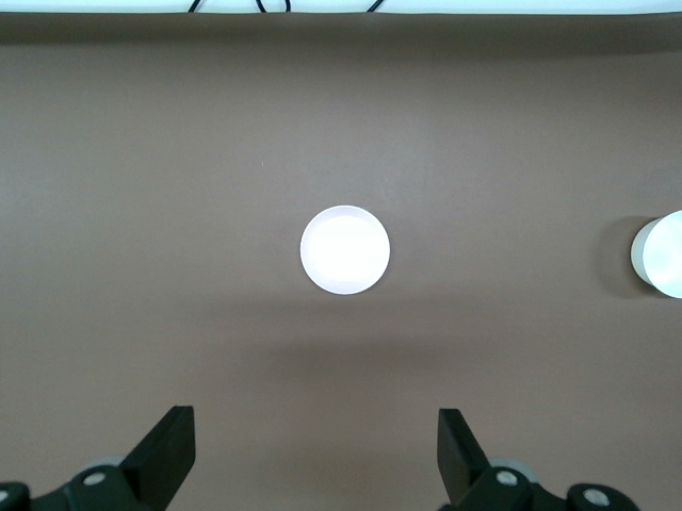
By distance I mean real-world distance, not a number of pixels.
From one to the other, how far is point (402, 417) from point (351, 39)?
1.788 ft

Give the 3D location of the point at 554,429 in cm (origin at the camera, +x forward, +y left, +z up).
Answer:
(60.2, -30.9, -24.9)

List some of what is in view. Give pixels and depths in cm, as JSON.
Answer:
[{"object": "white bowl", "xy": [661, 257], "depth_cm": 54.6}]

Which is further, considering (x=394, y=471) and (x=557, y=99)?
(x=394, y=471)

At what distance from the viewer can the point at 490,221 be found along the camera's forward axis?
0.58 metres

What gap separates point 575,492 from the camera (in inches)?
3.83

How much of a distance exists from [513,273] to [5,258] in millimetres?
743

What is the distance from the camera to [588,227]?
1.896ft

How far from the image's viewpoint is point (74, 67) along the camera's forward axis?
0.58 m

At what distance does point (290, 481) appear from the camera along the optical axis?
2.047 feet

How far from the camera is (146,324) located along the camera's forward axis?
2.004 ft

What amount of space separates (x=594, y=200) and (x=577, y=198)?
0.02 meters

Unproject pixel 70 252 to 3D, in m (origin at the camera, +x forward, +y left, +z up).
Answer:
(0.605, 0.404, 0.011)

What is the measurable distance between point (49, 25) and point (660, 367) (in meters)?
0.99

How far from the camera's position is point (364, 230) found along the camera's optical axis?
0.59 metres

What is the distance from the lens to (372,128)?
57.8 cm

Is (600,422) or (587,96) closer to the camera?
(587,96)
